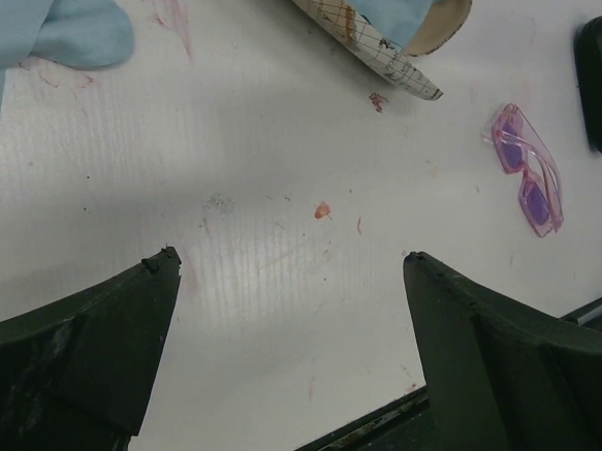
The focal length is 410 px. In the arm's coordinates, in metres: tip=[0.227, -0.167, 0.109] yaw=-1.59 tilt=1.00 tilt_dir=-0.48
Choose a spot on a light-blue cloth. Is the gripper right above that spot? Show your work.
Light-blue cloth: at (46, 8)
Where the gripper would land: (203, 241)
Offset right in the picture ~ -0.074 m
Offset up in the picture ~ 0.107 m
Picture right, in the arm's axes = (cos(yaw), sin(yaw)) = (cos(-1.59), sin(-1.59)) = (-0.019, -1.000)
Picture up, in the arm's axes = (-sin(yaw), cos(yaw)) = (1.000, -0.019)
Move = offset right * picture right + offset up * picture up = -0.074 * (-0.019, -1.000) + 0.107 * (1.000, -0.019) = (0.108, 0.072) m
New position = tip + move = (0.227, -0.167) + (0.108, 0.072) = (0.335, -0.095) m
Length of the move = sqrt(0.108**2 + 0.072**2) = 0.130 m
Lined up (within 0.02 m)? 0.130 >= 0.02, so no
